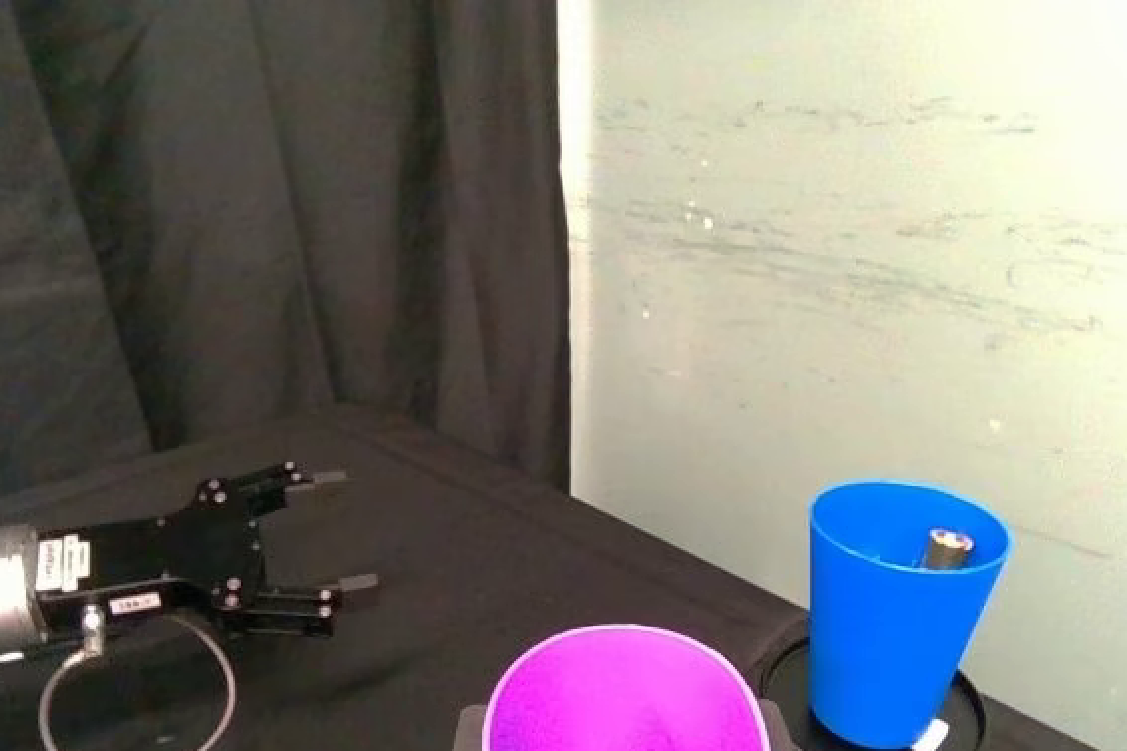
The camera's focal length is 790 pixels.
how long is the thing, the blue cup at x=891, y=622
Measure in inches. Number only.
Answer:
3.7
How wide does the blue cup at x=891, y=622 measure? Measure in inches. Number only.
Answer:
2.1
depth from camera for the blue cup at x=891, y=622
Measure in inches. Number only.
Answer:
9.8
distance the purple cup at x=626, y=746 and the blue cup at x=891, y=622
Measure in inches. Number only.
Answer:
4.7
